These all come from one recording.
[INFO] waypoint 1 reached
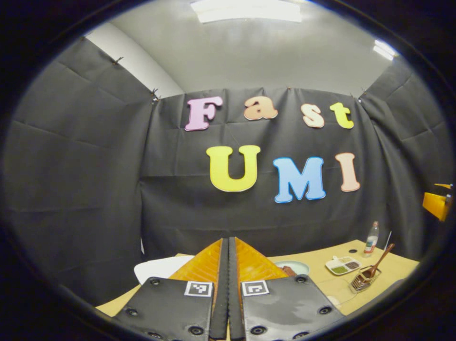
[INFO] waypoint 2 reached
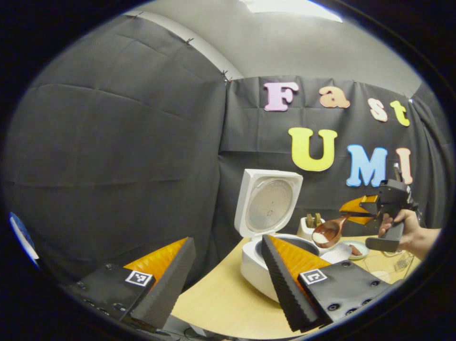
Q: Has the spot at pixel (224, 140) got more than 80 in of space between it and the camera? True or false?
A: False.
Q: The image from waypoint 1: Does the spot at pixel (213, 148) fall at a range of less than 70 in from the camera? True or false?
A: True.
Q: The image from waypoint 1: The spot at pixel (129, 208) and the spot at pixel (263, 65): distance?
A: 112.7 in.
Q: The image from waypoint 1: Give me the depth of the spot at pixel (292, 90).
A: 41.4 in.
